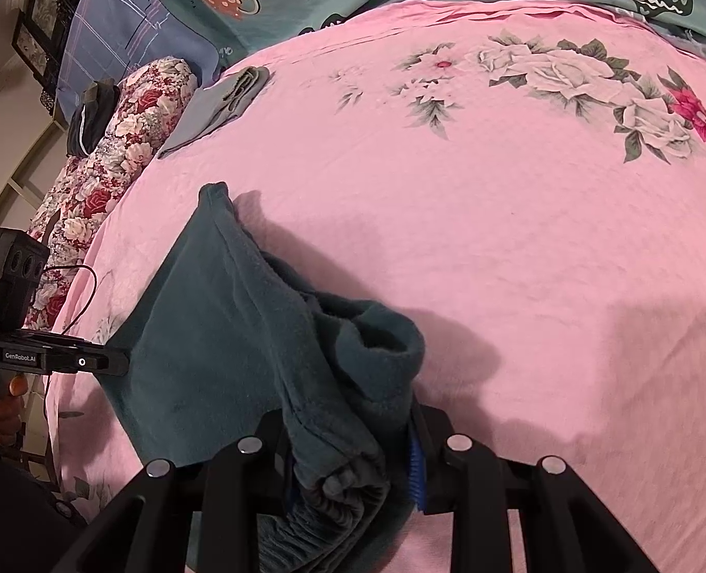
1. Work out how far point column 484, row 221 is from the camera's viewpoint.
15 cm.
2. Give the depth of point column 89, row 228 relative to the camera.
51 cm.
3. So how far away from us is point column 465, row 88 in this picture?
22 cm.
